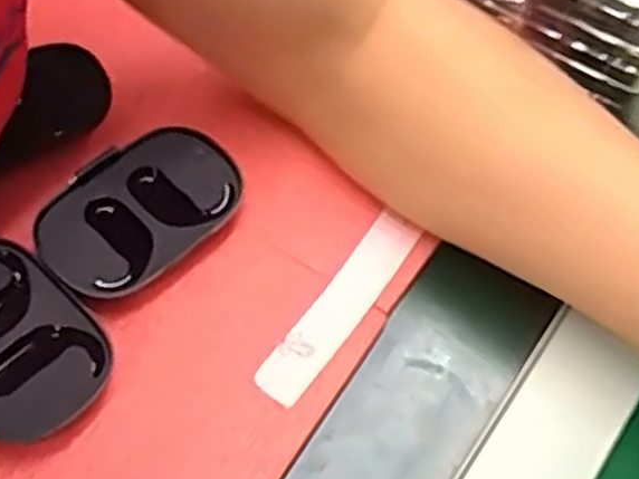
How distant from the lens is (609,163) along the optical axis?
33.3cm

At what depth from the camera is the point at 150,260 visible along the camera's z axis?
0.353m

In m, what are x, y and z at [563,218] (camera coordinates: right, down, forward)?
(0.090, -0.008, 0.332)

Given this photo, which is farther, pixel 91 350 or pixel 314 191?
pixel 314 191

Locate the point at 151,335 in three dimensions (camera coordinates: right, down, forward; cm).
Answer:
(-6.7, 3.8, 34.9)

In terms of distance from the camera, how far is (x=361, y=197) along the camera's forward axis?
38.8 centimetres

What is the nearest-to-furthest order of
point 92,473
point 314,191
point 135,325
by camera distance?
point 92,473
point 135,325
point 314,191

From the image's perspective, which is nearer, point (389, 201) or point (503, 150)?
point (503, 150)

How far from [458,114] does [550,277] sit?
0.240ft

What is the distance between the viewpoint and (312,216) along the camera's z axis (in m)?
0.384

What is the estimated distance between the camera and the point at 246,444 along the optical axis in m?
0.326

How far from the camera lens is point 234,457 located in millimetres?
323

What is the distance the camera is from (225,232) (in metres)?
0.373

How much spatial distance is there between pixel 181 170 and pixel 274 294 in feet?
0.224

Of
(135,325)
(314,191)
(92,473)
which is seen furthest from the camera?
(314,191)

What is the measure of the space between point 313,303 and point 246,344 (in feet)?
0.110

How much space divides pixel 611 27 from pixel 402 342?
0.158 metres

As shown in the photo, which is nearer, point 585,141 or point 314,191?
point 585,141

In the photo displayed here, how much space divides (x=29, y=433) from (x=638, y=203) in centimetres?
23.6

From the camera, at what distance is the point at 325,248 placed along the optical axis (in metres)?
0.376

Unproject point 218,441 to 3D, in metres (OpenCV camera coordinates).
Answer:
(-0.038, 0.076, 0.326)

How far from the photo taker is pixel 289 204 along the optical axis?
386 mm

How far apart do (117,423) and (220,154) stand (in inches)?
4.86
